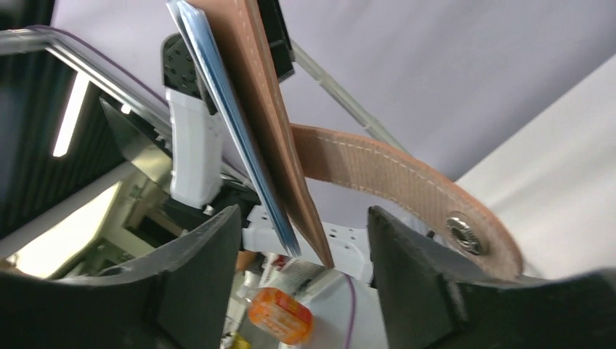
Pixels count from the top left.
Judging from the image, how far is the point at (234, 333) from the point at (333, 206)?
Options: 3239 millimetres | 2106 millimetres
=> 3239 millimetres
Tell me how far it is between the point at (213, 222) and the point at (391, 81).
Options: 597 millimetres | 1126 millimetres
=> 597 millimetres
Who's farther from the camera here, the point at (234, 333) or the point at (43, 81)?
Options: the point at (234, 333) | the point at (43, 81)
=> the point at (234, 333)
